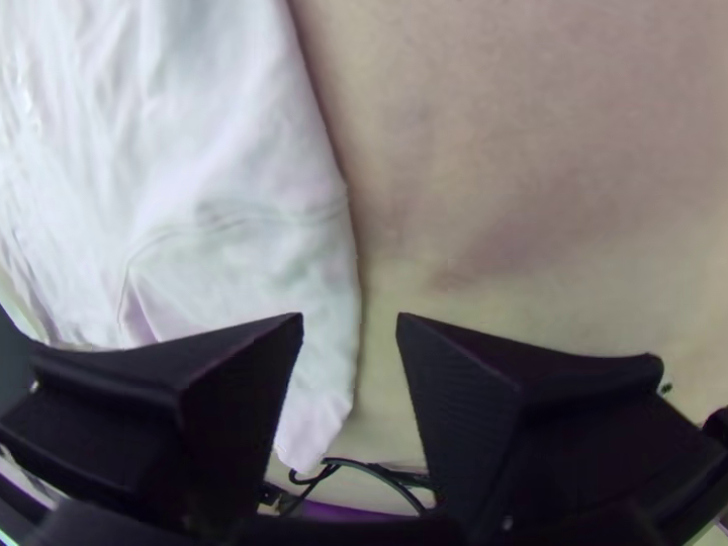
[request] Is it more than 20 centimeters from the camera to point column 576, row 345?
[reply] no
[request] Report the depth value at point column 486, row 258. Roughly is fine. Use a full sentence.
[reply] Relative to the camera, point column 486, row 258 sits at a depth of 11 centimeters.
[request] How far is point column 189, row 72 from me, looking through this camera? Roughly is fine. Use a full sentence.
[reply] Relative to the camera, point column 189, row 72 sits at a depth of 8 centimeters.
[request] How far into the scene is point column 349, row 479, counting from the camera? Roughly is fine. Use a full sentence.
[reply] By my estimate, point column 349, row 479 is 37 centimeters from the camera.
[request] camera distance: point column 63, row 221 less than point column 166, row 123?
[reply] no
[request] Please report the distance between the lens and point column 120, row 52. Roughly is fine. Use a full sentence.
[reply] From where the picture was taken, point column 120, row 52 is about 8 centimeters away.
